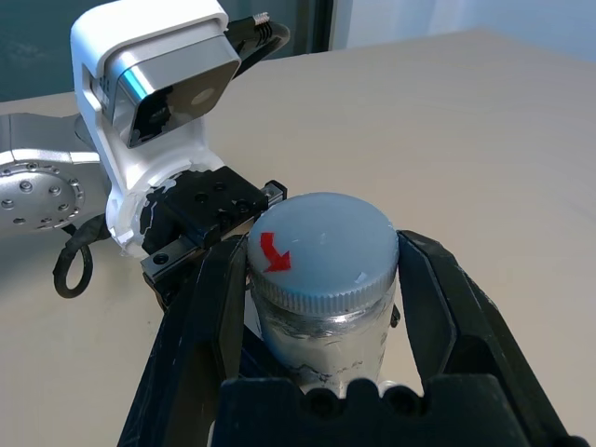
depth reading for pixel column 292, row 207 (cm):
13.2
depth separation pixel column 295, row 340 to pixel column 514, row 157 (cm):
38.7
farther object (the round grey cap @ column 320, row 241 | pixel column 61, row 359):
pixel column 61, row 359
pixel column 123, row 131 z distance from camera (cm):
13.2
Euclidean distance the round grey cap @ column 320, row 241 to pixel column 514, row 157 (cm):
50.3
sensor-to-pixel column 109, row 113 distance (cm):
13.0
pixel column 92, row 346 depth estimate (cm):
26.4
